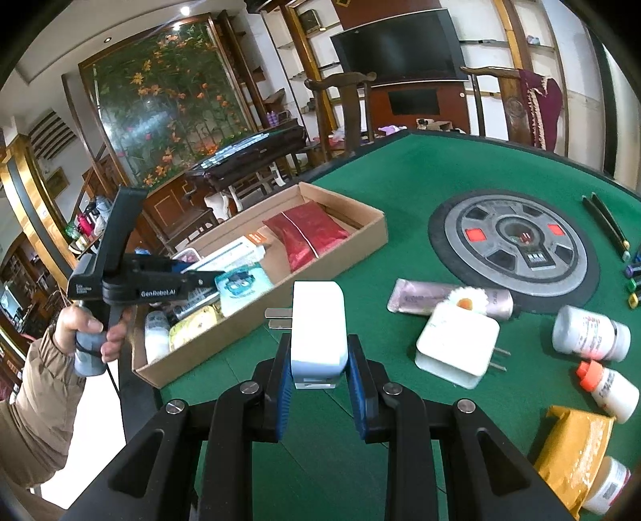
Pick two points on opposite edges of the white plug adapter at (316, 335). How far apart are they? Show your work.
Physical size ≈ 2.5 cm
Edges: (291, 335), (347, 335)
Apparent size = 347 − 291 = 56 px
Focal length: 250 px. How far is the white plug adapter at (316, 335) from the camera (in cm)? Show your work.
Depth = focal length × physical size ÷ apparent size = 250 × 2.5 ÷ 56 = 11.2 cm
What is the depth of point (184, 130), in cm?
229.8
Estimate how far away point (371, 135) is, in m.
0.973
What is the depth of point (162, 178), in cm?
234.0
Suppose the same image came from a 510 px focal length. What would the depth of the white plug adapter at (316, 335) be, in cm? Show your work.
Depth = focal length × physical size ÷ apparent size = 510 × 2.5 ÷ 56 = 22.8 cm
